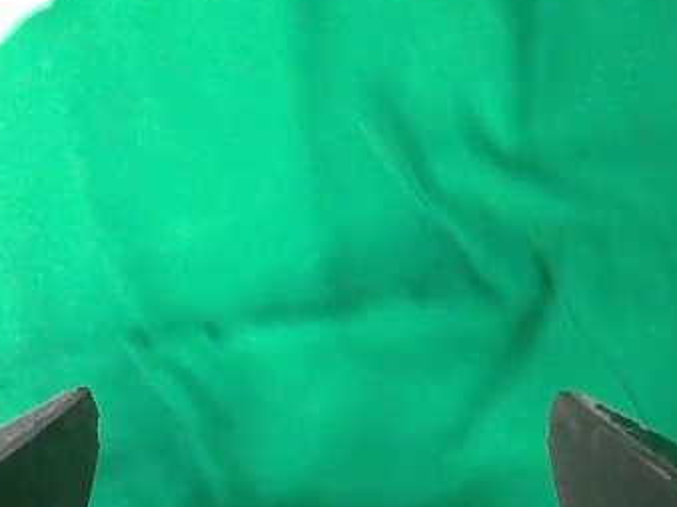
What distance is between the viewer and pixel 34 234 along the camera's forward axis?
1.453ft

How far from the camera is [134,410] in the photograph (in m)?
0.387

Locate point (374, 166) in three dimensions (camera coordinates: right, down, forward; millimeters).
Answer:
(13, -32, 295)

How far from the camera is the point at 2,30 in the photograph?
46.6 centimetres

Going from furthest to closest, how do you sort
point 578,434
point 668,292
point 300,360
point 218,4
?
point 218,4
point 300,360
point 668,292
point 578,434

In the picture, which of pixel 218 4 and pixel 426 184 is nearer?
pixel 426 184

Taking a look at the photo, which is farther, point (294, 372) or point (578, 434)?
point (294, 372)

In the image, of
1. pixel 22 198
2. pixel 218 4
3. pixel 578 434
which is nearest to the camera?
pixel 578 434

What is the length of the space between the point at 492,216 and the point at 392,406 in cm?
8.1

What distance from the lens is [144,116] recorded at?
1.261ft

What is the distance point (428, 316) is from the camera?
280mm

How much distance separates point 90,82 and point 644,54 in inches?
11.16

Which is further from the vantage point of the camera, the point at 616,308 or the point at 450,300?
the point at 450,300

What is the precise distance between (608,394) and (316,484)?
129 mm

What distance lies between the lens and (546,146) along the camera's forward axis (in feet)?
0.828

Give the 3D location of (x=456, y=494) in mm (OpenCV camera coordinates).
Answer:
(43, 88, 278)

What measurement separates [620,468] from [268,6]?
0.266 metres

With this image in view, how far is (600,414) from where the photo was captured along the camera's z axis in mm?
127

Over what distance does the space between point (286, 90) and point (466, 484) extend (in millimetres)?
171

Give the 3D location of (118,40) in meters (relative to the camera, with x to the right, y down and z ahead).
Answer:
(-0.109, -0.105, 0.397)

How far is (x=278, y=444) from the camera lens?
327 mm

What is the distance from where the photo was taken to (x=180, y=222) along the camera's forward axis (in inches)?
14.36

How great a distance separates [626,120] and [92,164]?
0.906 ft
